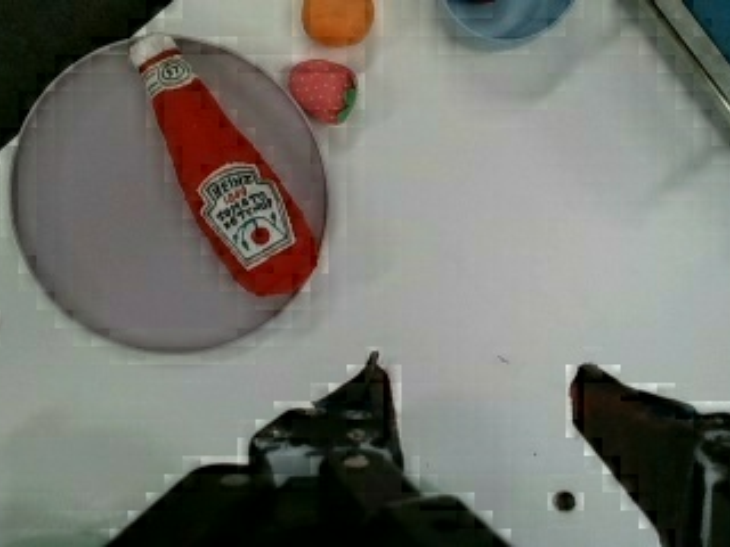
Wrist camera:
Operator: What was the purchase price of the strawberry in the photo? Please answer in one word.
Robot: Unknown
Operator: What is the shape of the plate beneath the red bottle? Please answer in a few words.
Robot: Round and flat.
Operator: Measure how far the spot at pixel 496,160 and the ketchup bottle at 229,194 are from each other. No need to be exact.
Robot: roughly 23 cm
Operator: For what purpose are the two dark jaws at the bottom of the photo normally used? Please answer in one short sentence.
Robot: They are normally used to grasp and hold objects.
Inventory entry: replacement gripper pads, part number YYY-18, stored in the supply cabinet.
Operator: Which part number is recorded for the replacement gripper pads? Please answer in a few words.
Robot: Part number YYY-18.
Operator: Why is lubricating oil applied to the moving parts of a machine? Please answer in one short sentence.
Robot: Lubricating oil reduces friction and wear between the moving parts.
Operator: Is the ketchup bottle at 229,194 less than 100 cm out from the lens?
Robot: yep
